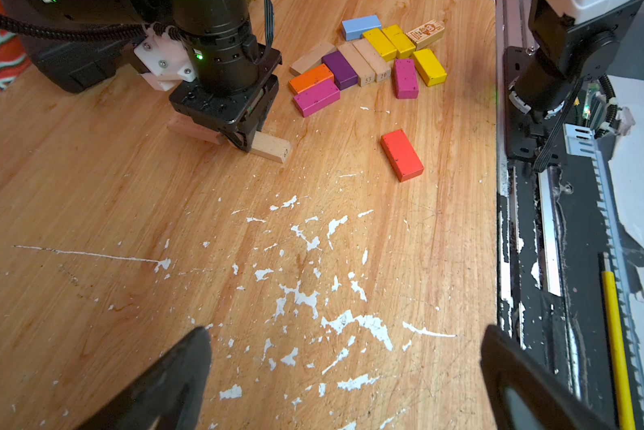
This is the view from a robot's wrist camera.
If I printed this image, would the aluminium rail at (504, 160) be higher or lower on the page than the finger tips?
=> In the image, the aluminium rail at (504, 160) appears higher than the finger tips.
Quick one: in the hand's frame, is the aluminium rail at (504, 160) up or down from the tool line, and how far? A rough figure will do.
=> It's 5 centimeters down in the gripper's frame.
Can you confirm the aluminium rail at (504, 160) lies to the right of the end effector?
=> yes
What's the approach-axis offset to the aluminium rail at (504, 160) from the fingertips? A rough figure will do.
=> 26 centimeters more.
